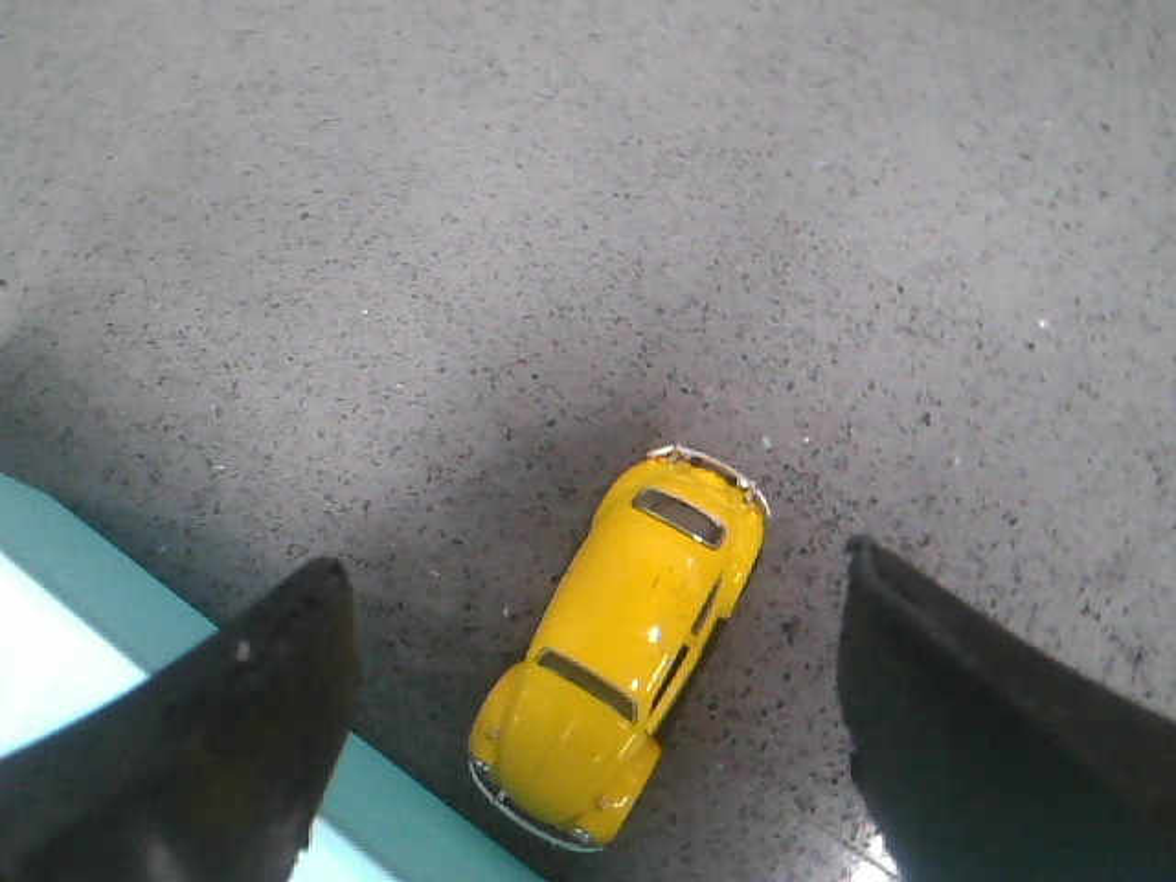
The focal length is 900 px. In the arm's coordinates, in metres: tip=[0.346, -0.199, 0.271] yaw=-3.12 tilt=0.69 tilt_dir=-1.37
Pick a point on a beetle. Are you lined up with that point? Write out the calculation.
Beetle: pixel (625, 644)
Spot straight below the gripper: (636, 682)
Gap right in the image ≈ -0.003 m
Gap up in the image ≈ 0.009 m
Image right, in the arm's axes = (cos(yaw), sin(yaw)) = (cos(-3.12), sin(-3.12)) = (-1.000, -0.022)
Image up, in the arm's axes = (-sin(yaw), cos(yaw)) = (0.022, -1.000)
Move = gap right * image right + gap up * image up = -0.003 * (-1.000, -0.022) + 0.009 * (0.022, -1.000) = (0.003, -0.009) m
Goal = tip + move = (0.346, -0.199) + (0.003, -0.009) = (0.349, -0.208) m
Length of the move = sqrt(0.003^2 + (-0.009)^2) = 0.009 m
Lined up (within 0.02 m)? 0.009 < 0.02, so yes
